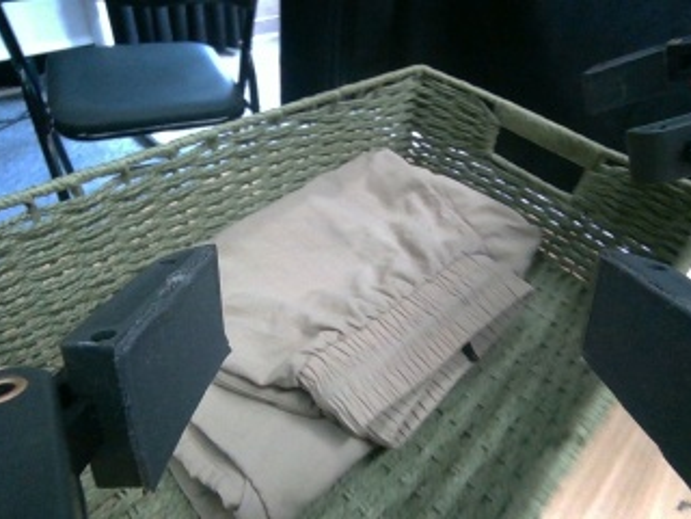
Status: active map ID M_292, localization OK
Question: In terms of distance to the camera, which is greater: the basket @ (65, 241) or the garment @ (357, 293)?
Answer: It would be the garment.

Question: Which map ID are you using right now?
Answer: The active map ID is M_292.

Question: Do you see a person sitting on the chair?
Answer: No, the chair is empty.

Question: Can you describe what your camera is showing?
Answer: A folded tan garment with a gathered elastic waistband lies in a green woven basket between dark gripper fingers, with a black folding chair in the background.

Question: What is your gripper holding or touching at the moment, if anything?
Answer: My gripper is open and doesn't appear to be holding anything.

